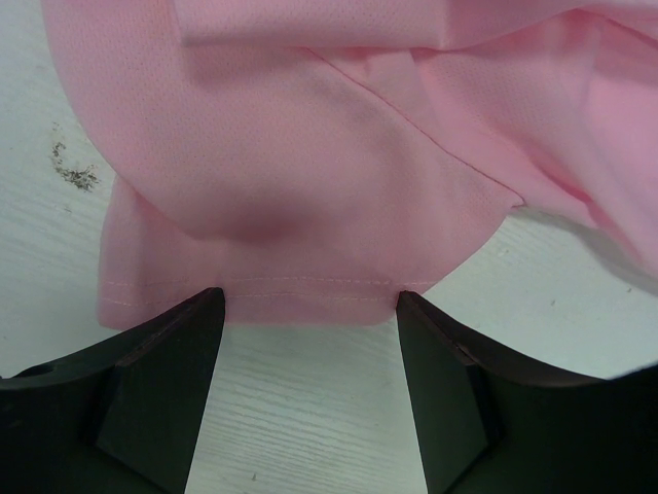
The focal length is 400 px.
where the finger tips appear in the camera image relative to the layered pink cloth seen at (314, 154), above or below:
below
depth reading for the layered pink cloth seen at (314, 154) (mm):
133
